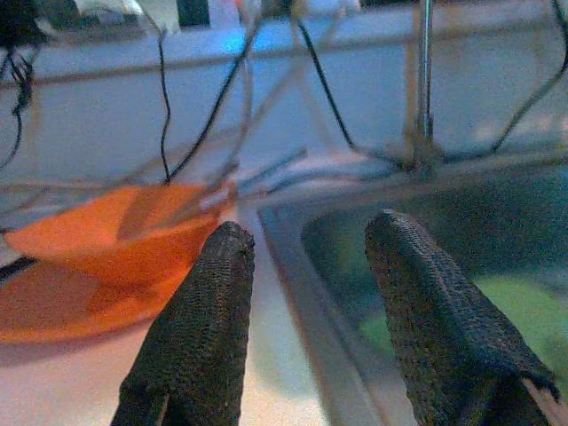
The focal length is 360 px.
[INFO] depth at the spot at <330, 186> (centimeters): 55
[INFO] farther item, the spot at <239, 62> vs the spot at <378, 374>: spot at <239, 62>
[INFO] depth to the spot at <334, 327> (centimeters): 23
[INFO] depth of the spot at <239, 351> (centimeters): 7
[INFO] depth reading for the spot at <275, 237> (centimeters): 40
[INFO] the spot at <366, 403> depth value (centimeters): 17
